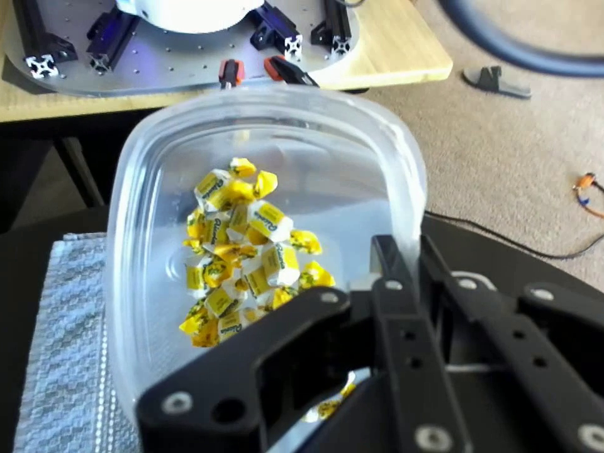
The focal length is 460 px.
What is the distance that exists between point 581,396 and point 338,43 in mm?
613

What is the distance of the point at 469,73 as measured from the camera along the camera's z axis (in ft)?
6.413

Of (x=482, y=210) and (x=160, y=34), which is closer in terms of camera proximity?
(x=160, y=34)

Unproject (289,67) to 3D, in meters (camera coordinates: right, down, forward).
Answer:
(-0.015, -0.194, 0.565)

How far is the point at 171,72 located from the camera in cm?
56.8

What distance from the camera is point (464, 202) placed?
1.521 metres

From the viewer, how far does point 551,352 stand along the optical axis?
0.294ft

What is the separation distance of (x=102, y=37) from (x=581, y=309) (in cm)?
59.4

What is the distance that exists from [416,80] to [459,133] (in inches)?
46.40

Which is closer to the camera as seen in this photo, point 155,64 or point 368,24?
point 155,64

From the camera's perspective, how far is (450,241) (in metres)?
0.478

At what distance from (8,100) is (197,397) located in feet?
1.846

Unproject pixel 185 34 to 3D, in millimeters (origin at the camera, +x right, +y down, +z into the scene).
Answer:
(-151, -251, 611)

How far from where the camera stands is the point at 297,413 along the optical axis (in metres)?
0.112

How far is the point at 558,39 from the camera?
2123 mm

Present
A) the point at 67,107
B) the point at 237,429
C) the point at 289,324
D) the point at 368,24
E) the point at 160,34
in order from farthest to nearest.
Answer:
the point at 368,24 → the point at 160,34 → the point at 67,107 → the point at 289,324 → the point at 237,429

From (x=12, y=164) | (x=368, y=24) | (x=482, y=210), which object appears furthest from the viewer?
(x=482, y=210)

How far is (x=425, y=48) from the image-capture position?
2.177ft

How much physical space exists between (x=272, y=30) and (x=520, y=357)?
0.582m

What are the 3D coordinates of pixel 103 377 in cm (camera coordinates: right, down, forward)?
(-15.6, 11.9, 37.1)

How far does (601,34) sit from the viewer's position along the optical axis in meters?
2.179

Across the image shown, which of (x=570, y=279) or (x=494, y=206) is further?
(x=494, y=206)

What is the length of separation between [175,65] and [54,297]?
1.027 ft
